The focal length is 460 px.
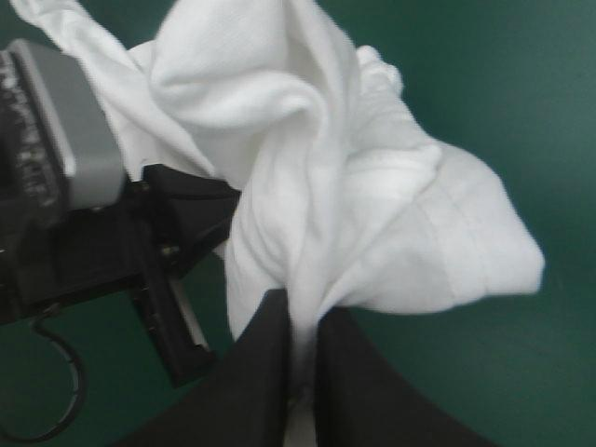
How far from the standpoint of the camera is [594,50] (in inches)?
8.03

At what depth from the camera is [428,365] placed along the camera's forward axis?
0.247 metres

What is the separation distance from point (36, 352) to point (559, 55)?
478 millimetres

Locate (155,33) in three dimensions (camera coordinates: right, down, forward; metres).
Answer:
(-0.107, -0.126, 0.348)

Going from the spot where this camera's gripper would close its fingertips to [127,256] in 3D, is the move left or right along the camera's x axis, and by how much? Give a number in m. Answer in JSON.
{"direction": "left", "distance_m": 0.077}

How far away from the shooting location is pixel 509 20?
0.725 ft

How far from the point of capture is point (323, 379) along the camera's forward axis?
0.287 ft

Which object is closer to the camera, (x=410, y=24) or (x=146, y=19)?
(x=410, y=24)

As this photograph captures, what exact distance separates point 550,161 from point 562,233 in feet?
0.110

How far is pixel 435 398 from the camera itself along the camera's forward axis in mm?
246

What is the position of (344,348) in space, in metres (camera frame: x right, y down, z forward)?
(0.009, 0.028, 0.088)

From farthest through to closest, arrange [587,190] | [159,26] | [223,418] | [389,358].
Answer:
[159,26]
[389,358]
[587,190]
[223,418]

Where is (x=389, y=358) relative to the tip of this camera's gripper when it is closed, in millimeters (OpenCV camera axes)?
(51, 56, 136)

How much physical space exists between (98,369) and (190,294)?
0.415ft

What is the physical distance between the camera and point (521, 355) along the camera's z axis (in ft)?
0.735

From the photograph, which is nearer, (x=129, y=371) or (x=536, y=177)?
(x=536, y=177)

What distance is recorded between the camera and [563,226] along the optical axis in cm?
21.3

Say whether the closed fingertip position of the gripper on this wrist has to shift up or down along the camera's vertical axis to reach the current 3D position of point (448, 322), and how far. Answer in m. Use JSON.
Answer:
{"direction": "down", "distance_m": 0.031}

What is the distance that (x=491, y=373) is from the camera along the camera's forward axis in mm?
231

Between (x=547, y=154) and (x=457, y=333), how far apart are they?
0.099 meters

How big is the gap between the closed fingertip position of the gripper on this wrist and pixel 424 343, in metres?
0.149

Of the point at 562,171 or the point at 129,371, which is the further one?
the point at 129,371

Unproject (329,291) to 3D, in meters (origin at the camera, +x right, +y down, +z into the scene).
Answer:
(0.007, 0.020, 0.104)

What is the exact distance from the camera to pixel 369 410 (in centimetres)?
6.8

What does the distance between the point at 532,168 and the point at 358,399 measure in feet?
0.606

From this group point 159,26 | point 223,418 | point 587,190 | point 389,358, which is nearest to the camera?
point 223,418

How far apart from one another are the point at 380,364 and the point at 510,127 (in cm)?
17.7
